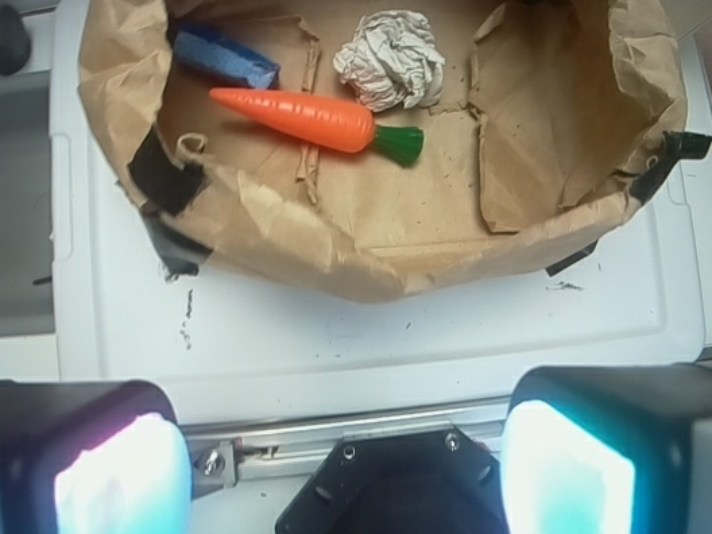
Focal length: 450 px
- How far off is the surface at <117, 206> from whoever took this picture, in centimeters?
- 26.9 cm
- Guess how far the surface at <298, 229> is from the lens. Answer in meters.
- 0.153 m
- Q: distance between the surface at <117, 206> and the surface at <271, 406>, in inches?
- 6.2 in
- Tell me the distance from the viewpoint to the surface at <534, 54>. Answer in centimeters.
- 28.2 cm
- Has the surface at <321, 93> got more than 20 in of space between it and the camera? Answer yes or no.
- no
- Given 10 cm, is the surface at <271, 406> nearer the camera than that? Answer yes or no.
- no
